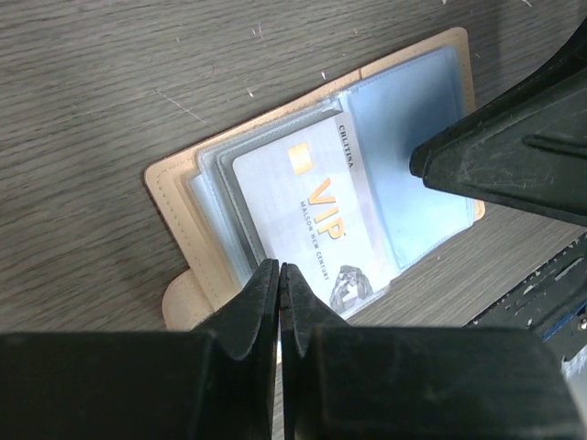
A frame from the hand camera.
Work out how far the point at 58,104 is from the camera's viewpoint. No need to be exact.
12 centimeters
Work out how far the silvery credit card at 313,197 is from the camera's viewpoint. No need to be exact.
17 centimeters
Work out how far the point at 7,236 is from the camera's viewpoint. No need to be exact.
12 centimeters
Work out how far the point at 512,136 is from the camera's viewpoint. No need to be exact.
14 centimeters
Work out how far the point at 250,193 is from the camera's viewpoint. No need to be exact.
15 centimeters
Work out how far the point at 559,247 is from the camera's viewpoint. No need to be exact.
30 centimeters
